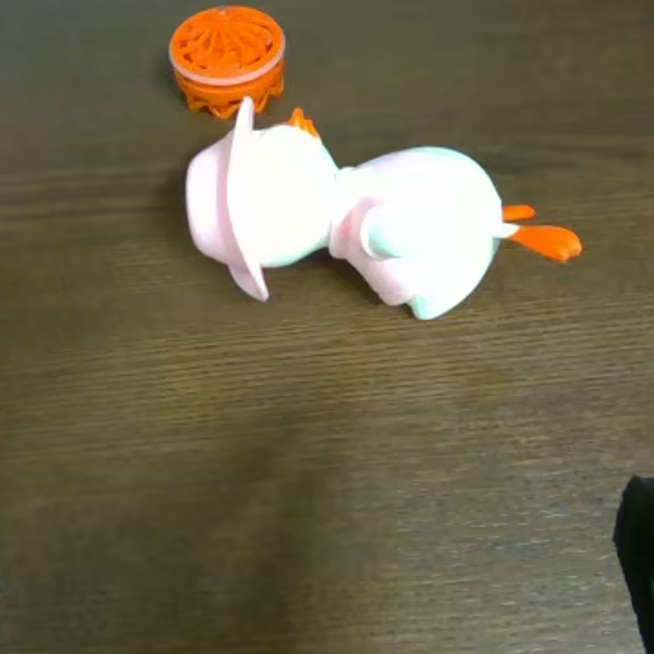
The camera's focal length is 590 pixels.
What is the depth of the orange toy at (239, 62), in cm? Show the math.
True size ≈ 4.9 cm
Edges: (171, 62), (284, 62)
Apparent size = 284 - 171 = 113 px
Distance from the camera = focal length × true size / apparent size = 590 × 4.9 / 113 = 25.6 cm
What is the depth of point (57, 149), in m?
0.27
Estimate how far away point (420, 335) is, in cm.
20.9
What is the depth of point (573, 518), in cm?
17.5
